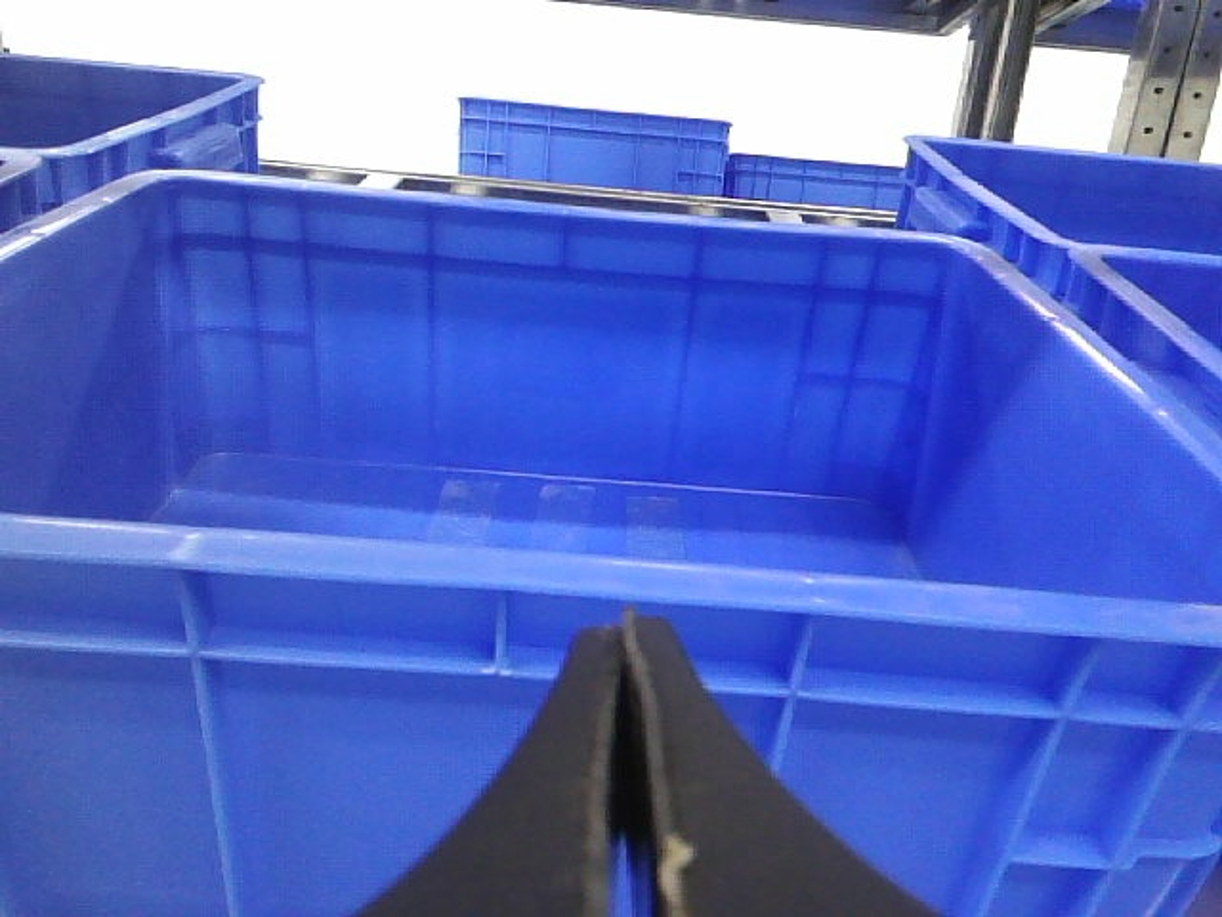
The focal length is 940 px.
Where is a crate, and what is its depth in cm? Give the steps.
Location: (506, 138)
Endpoints: (461, 135), (724, 159)
Span in pixels = sqrt((724 - 461)^2 + (159 - 135)^2) = 264 px
True span ≈ 43.1 cm
Depth = focal length * true span / span in pixels = 940 * 43.1 / 264 = 153.5 cm
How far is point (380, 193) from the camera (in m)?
0.475
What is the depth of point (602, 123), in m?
1.530
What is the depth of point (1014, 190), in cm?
79.7
